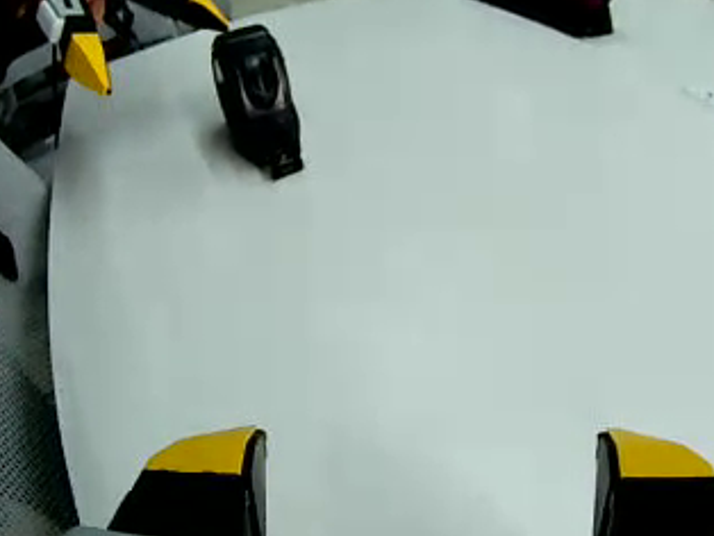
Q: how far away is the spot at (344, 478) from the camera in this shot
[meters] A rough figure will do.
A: 0.19 meters
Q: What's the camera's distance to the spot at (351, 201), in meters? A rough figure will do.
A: 0.30 meters
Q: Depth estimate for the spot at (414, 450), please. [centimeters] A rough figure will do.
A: 19 centimeters
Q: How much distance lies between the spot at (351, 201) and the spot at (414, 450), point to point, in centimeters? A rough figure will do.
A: 16 centimeters
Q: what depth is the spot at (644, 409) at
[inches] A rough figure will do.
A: 7 inches
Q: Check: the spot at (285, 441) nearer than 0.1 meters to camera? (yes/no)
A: no
